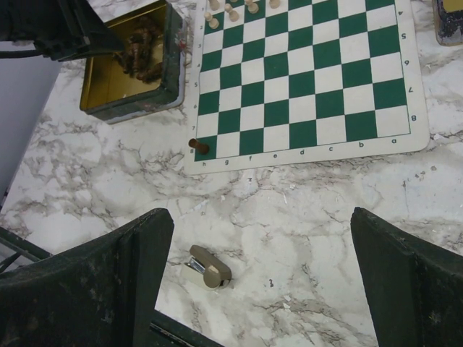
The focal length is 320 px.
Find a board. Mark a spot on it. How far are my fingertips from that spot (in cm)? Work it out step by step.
Where the fingertips would meet: at (259, 215), depth ≈ 14.9 cm
Board: at (306, 94), depth ≈ 42.7 cm
Ahead = object depth − fingertip depth = 42.7 − 14.9 = 27.8 cm
Right of the fingertips ≈ 5.3 cm
Down from the fingertips ≈ -12.9 cm
Total distance = √(ahead² + right² + down²) = √(27.8² + 5.3² + (-12.9)²) = 31.1 cm
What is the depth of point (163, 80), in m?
0.463
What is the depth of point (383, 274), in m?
0.106
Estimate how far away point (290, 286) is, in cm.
37.5
